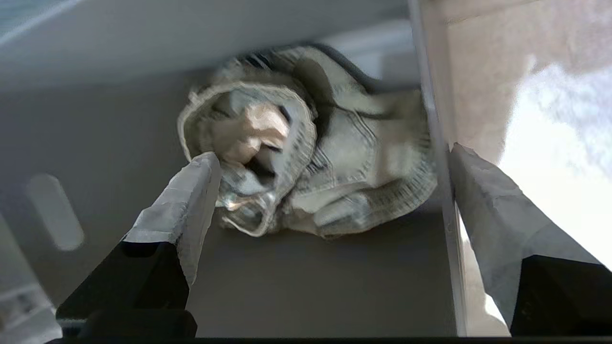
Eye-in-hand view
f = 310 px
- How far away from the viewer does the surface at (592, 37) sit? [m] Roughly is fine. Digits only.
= 0.28
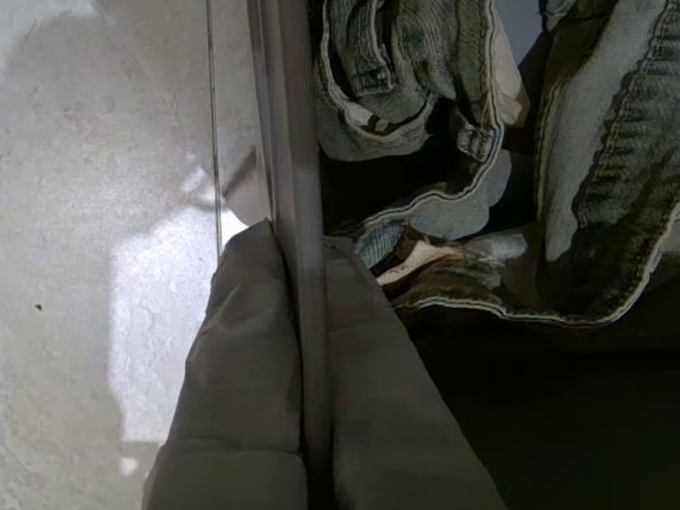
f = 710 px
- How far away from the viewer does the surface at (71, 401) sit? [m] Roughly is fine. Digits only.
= 0.58
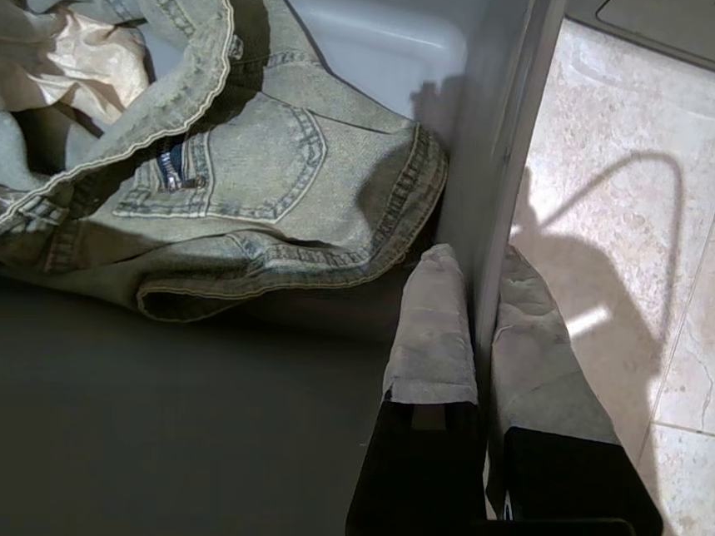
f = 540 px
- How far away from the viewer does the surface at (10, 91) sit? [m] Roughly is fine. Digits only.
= 0.28
